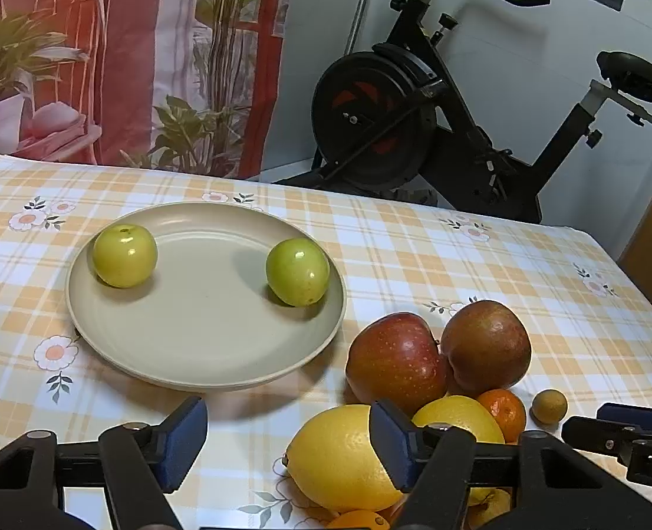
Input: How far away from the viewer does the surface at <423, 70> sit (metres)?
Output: 1.222 m
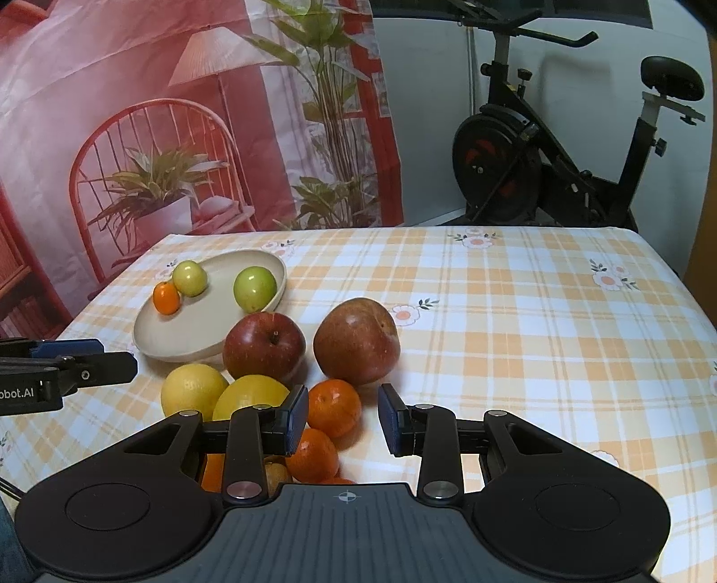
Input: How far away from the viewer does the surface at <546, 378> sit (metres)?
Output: 0.219 m
